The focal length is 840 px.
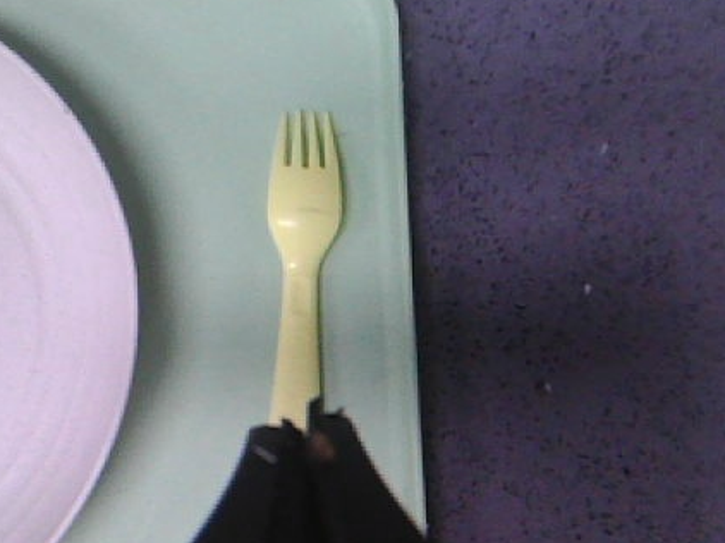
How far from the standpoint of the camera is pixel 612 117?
0.317 meters

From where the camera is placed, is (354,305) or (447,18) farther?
(447,18)

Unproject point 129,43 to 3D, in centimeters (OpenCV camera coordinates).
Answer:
(-8.4, -8.3, 30.0)

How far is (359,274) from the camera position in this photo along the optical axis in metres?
0.297

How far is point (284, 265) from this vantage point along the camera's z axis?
0.966ft

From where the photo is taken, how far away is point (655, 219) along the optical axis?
31.2 centimetres

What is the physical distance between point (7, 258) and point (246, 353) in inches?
3.52

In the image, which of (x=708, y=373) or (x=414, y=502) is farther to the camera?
(x=708, y=373)

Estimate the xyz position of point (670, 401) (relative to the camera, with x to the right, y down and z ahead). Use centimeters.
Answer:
(10.5, 4.4, 30.3)

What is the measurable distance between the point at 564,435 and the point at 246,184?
5.49 inches

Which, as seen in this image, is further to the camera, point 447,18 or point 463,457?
point 447,18

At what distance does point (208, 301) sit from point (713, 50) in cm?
20.6

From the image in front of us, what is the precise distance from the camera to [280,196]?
29.3 centimetres

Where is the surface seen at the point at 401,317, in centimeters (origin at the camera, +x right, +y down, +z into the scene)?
(1.3, 1.6, 29.4)

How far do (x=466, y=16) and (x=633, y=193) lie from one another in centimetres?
8.8

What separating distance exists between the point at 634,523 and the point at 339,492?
0.758ft

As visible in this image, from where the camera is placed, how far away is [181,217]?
294mm

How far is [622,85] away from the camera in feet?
1.046

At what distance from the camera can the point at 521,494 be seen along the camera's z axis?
0.963 feet

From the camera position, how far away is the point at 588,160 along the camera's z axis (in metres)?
0.314

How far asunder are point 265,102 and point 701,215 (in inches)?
6.31
